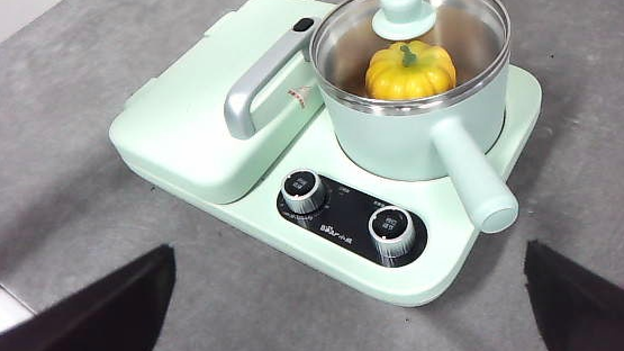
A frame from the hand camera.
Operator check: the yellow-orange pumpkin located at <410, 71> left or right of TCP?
My answer: right.
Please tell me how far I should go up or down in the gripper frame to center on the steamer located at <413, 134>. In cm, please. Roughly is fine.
Go 6 cm down.
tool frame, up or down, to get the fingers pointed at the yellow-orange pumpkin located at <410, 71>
Move the gripper down.
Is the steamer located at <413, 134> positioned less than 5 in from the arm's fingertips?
No.
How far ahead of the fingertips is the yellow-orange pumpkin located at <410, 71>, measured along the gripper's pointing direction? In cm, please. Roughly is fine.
Looks like 32 cm.
